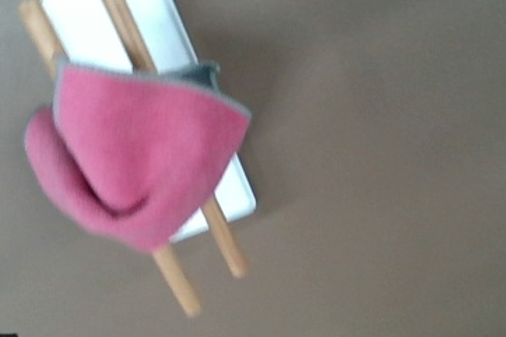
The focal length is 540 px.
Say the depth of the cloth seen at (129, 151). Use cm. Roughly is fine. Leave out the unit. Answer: 34
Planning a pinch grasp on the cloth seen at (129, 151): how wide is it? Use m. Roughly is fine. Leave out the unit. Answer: 0.12
